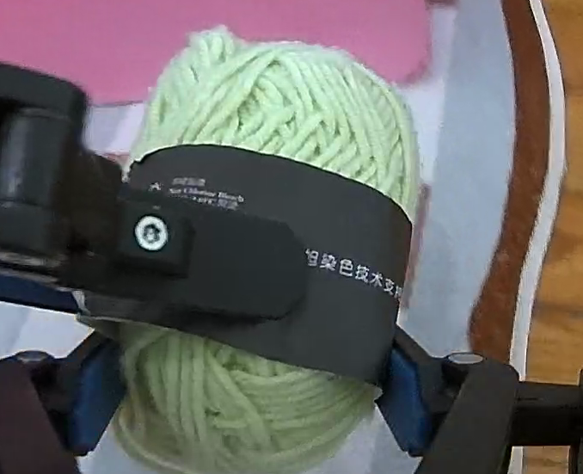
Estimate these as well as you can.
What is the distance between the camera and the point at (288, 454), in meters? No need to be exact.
0.12m.

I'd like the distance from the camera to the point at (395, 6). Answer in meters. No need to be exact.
0.29m.

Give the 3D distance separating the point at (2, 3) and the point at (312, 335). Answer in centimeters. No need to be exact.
29cm.

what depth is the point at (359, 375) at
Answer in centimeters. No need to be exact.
12cm.

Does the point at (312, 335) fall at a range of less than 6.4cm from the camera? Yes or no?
No.

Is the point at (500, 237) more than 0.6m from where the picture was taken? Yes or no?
No.

